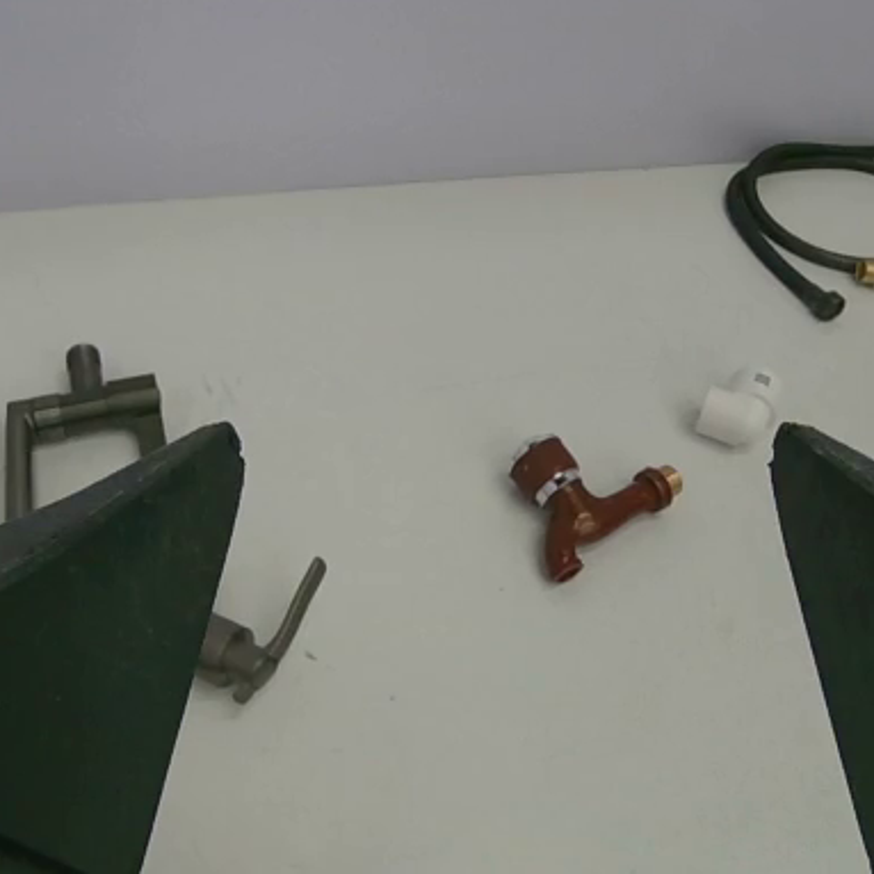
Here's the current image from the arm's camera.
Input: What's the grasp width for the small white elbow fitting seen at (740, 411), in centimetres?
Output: 4.7 centimetres.
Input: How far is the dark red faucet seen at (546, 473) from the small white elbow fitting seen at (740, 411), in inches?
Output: 5.9 inches.
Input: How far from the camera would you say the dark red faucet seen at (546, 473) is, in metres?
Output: 0.524 metres.
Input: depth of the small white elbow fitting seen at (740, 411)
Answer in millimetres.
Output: 590 millimetres.
